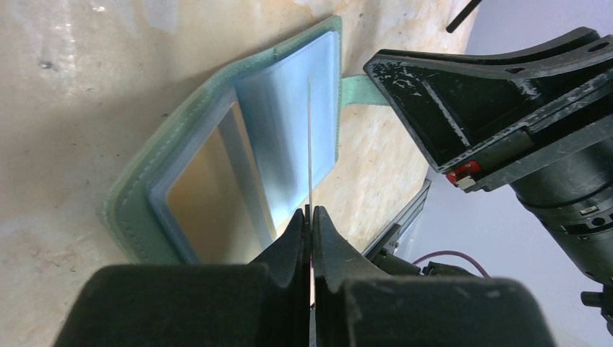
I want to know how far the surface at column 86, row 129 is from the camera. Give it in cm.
9.1 cm

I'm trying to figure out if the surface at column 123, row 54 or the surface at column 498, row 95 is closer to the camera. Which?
The surface at column 123, row 54

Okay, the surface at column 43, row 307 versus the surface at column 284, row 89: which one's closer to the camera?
The surface at column 43, row 307

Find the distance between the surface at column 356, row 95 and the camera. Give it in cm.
21.4 cm

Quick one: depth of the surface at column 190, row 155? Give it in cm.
9.7 cm

